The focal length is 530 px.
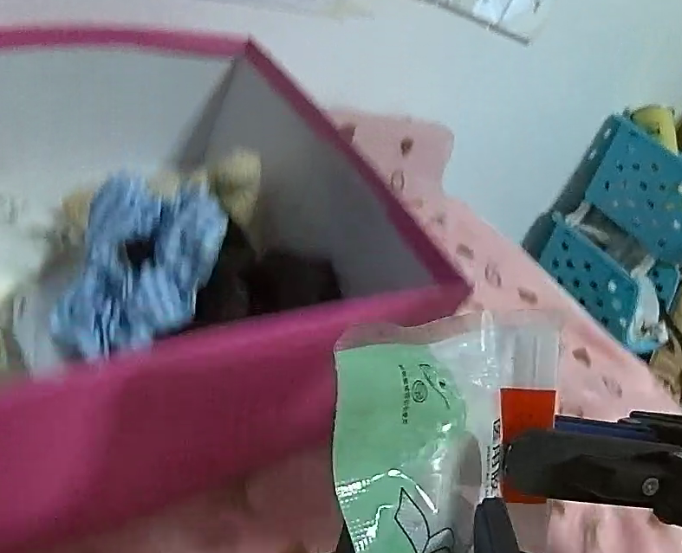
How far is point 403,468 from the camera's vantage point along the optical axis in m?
0.10

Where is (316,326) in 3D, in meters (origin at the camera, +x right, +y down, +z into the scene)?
(-0.007, 0.015, 0.164)

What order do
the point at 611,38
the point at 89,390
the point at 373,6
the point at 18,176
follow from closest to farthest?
1. the point at 89,390
2. the point at 18,176
3. the point at 373,6
4. the point at 611,38

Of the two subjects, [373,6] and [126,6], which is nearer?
[126,6]

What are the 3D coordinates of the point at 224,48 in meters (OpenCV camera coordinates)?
(-0.079, -0.150, 0.323)

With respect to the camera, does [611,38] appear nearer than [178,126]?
No

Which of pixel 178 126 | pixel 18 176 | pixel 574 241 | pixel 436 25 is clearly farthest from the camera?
pixel 574 241

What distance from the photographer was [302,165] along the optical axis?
0.29 meters

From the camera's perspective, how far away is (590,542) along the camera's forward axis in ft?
0.83

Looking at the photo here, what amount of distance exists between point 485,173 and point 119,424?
651 mm

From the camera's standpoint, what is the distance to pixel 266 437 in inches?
8.13

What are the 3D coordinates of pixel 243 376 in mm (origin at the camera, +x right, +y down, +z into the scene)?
(-30, 30, 160)

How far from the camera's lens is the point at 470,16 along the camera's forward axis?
479 millimetres

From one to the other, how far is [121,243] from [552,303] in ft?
1.20

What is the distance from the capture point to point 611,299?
82.5 cm

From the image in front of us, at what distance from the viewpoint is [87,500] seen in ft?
0.51

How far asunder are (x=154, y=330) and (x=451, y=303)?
0.382 ft

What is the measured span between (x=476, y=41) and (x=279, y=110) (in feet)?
1.00

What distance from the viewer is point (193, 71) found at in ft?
1.07

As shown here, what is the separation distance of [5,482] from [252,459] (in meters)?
0.11

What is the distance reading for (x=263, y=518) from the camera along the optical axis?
0.696 ft

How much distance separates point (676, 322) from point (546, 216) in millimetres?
410

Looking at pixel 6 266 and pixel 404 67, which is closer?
pixel 6 266
